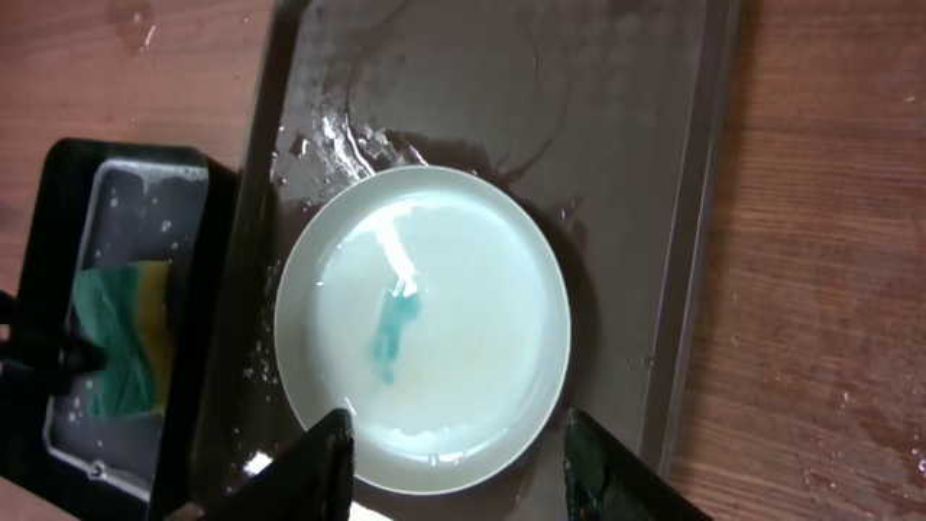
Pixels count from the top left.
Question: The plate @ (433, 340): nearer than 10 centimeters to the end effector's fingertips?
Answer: no

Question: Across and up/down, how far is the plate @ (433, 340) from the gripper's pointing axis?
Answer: 1.6 centimeters left / 9.0 centimeters down

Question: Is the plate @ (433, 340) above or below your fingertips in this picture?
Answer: above

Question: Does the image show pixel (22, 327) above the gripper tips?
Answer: yes

